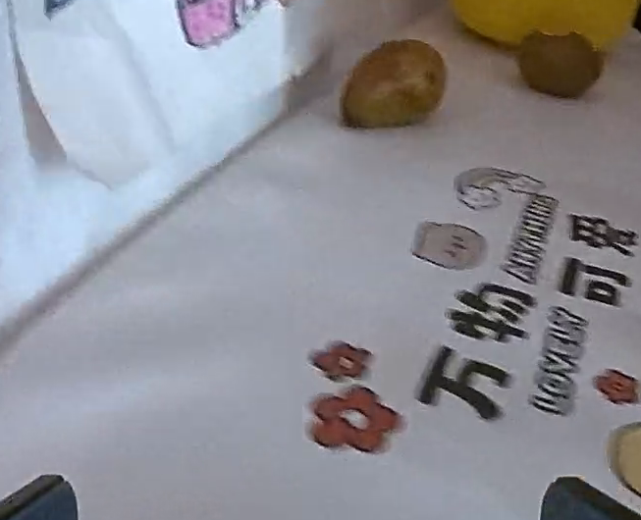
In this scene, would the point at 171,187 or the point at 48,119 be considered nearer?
the point at 48,119

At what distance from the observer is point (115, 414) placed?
0.240 meters

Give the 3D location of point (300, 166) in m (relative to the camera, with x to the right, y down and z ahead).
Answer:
(-0.011, -0.051, 0.397)

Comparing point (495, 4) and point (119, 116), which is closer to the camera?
point (119, 116)

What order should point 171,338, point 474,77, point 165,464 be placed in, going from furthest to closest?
point 474,77
point 171,338
point 165,464

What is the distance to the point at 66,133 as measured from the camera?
0.854 ft

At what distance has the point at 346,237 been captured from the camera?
33.9 centimetres

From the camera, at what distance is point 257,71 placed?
381 mm

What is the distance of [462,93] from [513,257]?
0.202m

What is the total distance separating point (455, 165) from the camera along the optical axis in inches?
16.10

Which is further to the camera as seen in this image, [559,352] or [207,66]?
[207,66]

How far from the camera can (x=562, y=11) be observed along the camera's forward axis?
1.740 feet

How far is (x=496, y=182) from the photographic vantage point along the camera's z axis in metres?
0.396

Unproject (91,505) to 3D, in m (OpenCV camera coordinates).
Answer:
(-0.071, 0.075, 0.208)

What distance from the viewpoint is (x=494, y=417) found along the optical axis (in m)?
0.247

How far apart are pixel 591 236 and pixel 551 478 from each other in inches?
6.43

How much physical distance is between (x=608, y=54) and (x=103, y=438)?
0.552 meters

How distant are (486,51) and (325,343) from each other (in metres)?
0.388

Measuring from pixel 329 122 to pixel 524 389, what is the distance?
0.784 feet

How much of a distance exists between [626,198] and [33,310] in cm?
31.5

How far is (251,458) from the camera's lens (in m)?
0.229

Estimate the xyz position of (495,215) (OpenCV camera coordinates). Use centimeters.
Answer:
(8.9, -2.3, 36.3)

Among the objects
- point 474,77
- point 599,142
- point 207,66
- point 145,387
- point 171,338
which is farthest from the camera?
point 474,77
